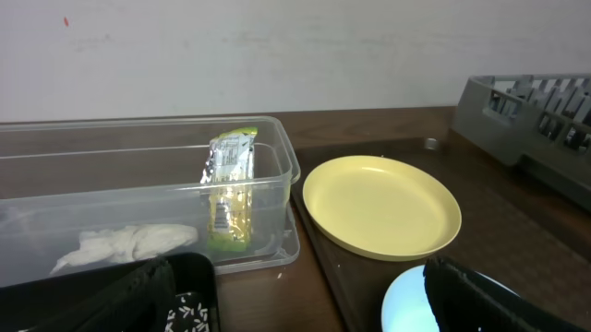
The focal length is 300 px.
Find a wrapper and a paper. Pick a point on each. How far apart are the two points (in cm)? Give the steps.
Wrapper: pixel (229, 188), depth ≈ 24.1 cm
Paper: pixel (125, 248), depth ≈ 25.2 cm
Offset across the image ≈ 10.5 cm
Depth offset = 25.2 − 24.1 = 1.1 cm
Straight-line distance = √(offset across the image² + depth offset²) = √(10.5² + 1.1²) = 10.6 cm
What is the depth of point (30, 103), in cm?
51.6
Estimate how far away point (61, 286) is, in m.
0.23
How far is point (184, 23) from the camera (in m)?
0.50
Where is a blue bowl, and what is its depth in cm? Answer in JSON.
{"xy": [406, 300], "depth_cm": 23.8}
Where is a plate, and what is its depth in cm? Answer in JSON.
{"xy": [380, 205], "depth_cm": 37.4}
